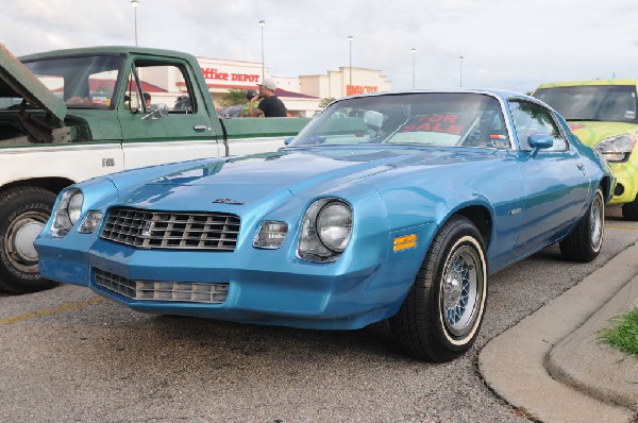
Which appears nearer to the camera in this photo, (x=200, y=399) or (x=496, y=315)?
(x=200, y=399)

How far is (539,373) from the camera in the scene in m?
3.19

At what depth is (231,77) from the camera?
56.6 metres

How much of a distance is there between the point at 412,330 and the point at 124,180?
1.85 metres

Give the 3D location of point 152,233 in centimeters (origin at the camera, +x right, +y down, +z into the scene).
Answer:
(-76, 10, 309)

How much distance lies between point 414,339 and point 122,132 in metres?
3.46

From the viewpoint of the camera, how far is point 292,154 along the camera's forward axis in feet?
14.0

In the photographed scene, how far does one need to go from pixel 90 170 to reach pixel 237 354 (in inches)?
99.1

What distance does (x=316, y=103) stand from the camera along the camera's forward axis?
63.3 meters

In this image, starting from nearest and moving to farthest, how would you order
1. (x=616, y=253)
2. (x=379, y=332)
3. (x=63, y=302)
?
(x=379, y=332) → (x=63, y=302) → (x=616, y=253)

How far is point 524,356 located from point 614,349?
1.37 ft

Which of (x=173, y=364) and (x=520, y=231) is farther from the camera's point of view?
(x=520, y=231)

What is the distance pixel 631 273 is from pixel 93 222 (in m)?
3.95

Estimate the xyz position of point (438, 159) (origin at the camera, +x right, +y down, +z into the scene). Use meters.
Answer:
(0.67, -0.29, 3.79)

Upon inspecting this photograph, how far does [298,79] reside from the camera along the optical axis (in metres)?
69.9

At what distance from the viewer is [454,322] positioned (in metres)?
3.49

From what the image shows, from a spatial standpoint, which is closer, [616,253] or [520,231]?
[520,231]

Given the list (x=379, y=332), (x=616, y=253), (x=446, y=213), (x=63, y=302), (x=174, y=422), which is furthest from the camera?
(x=616, y=253)

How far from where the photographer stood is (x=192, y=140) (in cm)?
624

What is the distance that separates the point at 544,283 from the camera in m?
5.03

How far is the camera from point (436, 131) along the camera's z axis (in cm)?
436

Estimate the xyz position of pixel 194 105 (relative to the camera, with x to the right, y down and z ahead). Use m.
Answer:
(-1.19, -1.00, 6.45)

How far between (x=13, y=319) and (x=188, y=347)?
4.64ft
